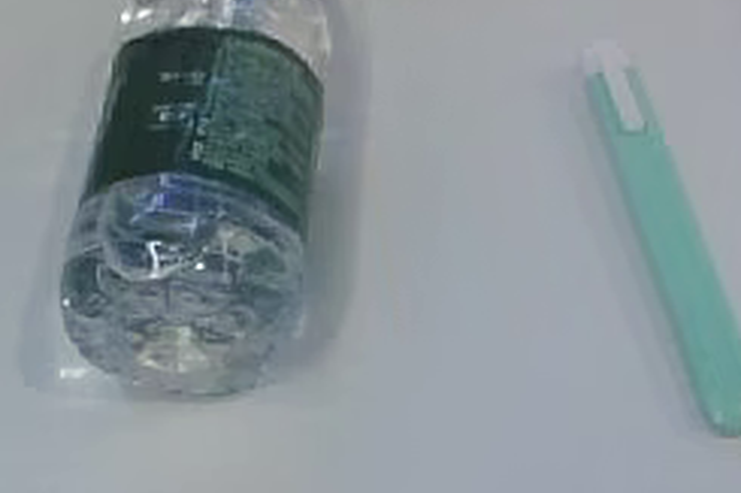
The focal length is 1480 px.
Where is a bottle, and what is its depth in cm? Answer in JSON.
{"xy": [182, 267], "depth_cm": 35.5}
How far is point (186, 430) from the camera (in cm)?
38.9
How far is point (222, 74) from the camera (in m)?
0.382
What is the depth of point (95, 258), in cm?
35.9
